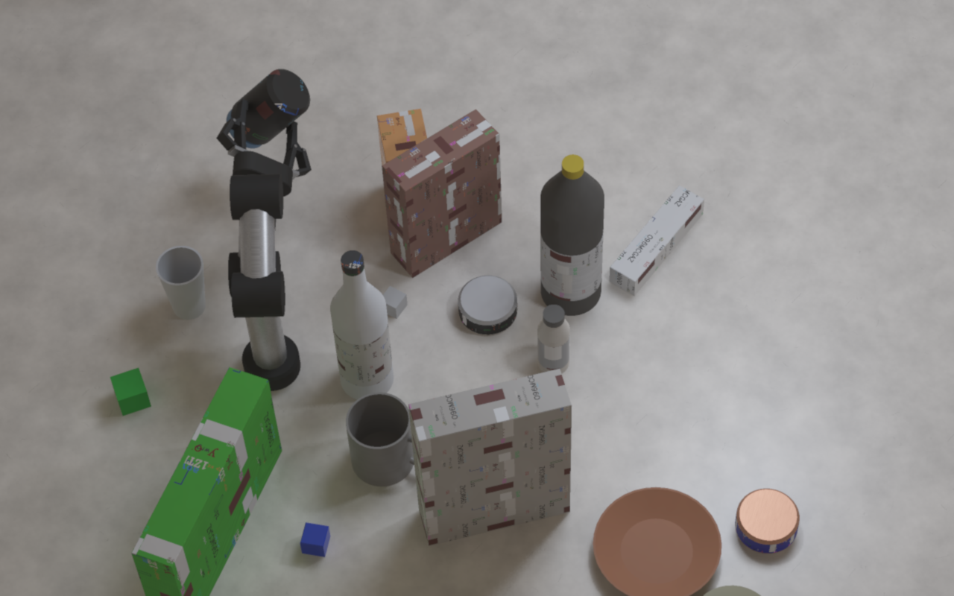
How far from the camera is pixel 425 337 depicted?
10.916ft

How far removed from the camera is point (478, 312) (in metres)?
3.306

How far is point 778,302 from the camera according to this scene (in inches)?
131.66

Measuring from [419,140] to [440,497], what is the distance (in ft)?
1.821

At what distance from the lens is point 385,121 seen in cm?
332.4

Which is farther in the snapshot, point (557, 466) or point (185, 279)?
point (185, 279)

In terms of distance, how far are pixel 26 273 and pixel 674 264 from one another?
37.42 inches

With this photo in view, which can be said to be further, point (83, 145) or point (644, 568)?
point (83, 145)

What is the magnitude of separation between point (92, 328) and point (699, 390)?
0.876 meters

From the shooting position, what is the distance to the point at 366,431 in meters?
3.226

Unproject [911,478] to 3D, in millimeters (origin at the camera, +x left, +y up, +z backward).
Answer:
(-597, -248, -3182)

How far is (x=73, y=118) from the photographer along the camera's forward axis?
3559 millimetres

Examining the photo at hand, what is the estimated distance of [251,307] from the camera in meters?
3.118

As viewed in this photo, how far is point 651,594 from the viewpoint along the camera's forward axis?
3.079m

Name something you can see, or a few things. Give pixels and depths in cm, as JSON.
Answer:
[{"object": "jar", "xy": [273, 106], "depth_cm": 327.6}, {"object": "bottle", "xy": [572, 238], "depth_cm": 317.6}]

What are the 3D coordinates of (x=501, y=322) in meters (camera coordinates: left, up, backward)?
(-0.034, -0.036, -3.303)

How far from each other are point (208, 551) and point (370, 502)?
0.829 ft

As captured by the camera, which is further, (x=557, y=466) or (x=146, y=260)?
(x=146, y=260)
